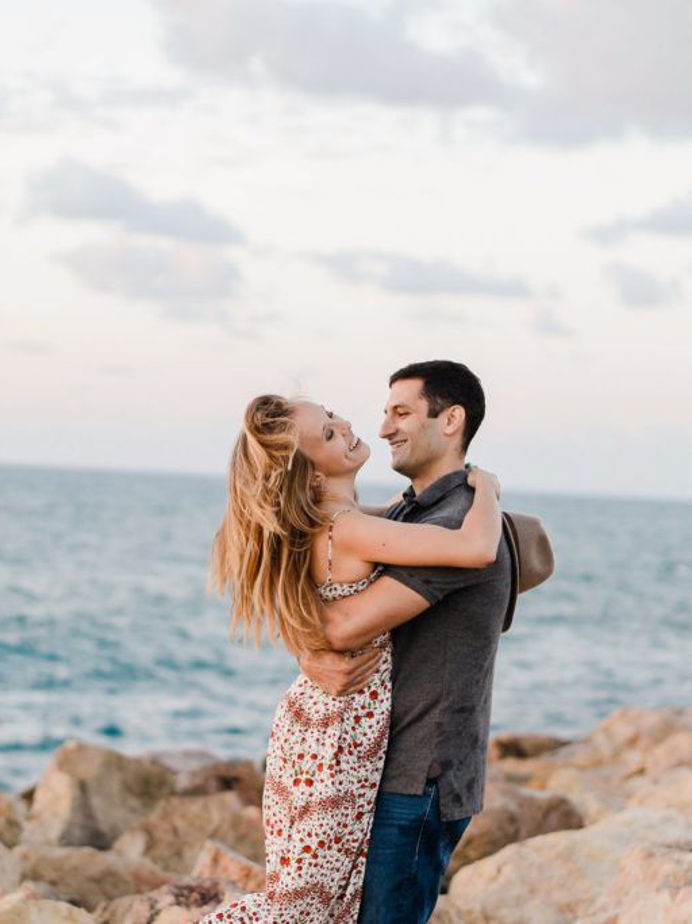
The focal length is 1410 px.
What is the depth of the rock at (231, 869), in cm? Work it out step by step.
Edges: (196, 859), (264, 877)
Physical span ≈ 29.7 cm
Span in the image = sqrt((264 - 196)^2 + (877 - 859)^2) = 70 px
Distance from the camera = focal length * physical span / span in the image = 1410 * 29.7 / 70 = 598.2 cm
